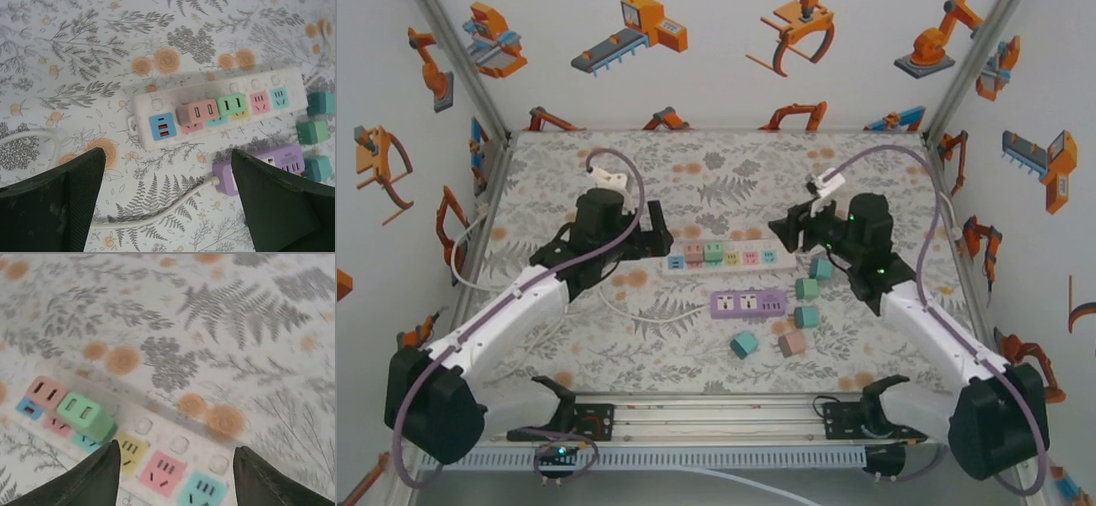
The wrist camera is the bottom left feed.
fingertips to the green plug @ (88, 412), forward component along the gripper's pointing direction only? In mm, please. 121 mm.
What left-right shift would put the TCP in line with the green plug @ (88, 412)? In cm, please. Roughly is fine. Left by 8 cm.
